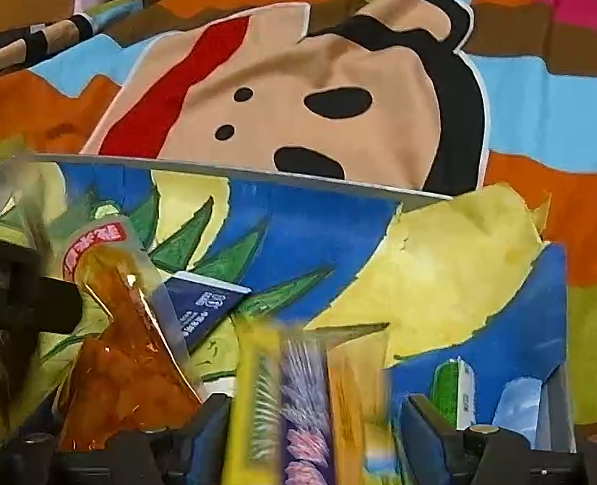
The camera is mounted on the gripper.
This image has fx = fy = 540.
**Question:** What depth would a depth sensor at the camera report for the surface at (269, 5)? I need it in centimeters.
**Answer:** 46.3 centimeters

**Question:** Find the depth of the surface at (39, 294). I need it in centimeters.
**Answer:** 12.1 centimeters

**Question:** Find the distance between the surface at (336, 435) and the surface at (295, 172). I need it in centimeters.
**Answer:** 22.9 centimeters

